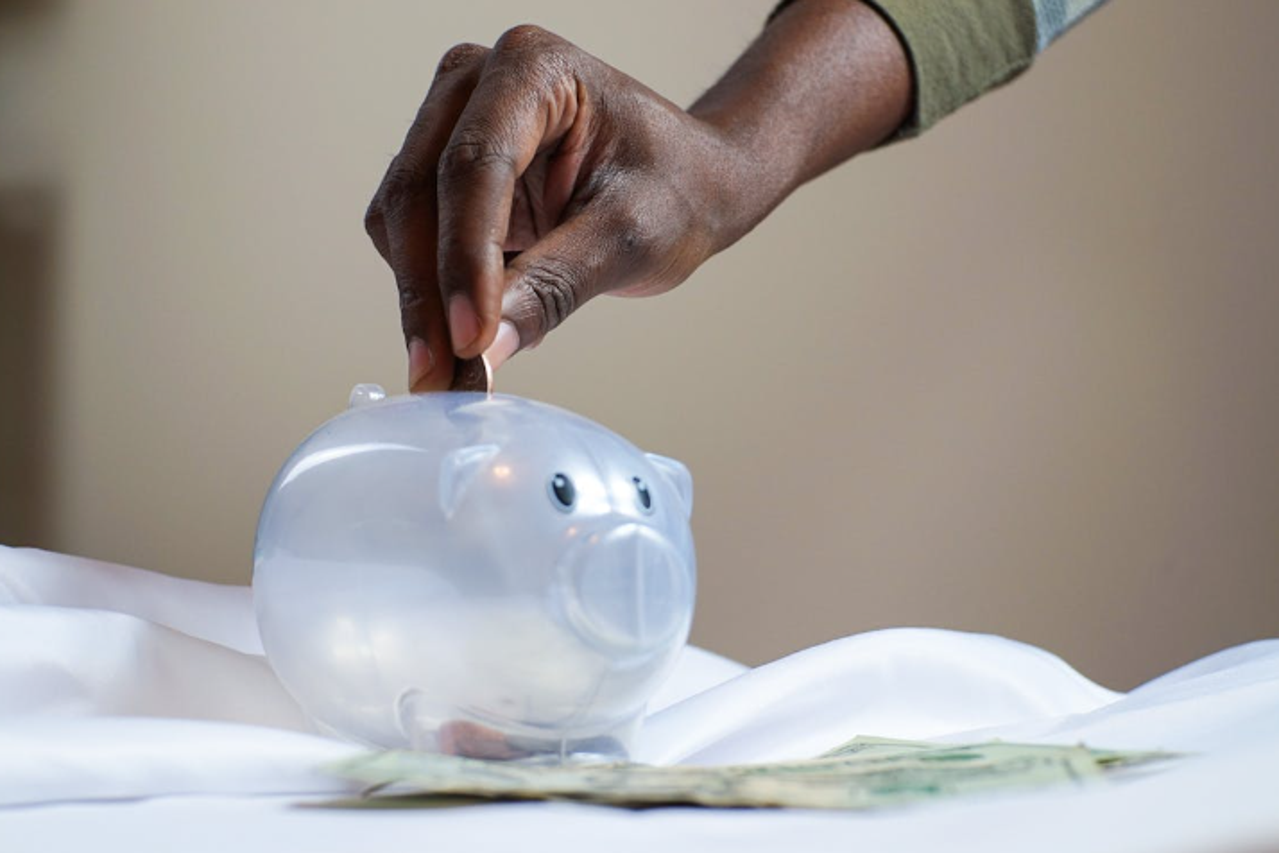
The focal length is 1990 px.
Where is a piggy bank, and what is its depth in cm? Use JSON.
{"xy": [475, 577], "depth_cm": 51.2}
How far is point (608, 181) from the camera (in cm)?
72.5
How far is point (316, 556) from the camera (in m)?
0.53
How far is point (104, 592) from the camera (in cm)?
63.4
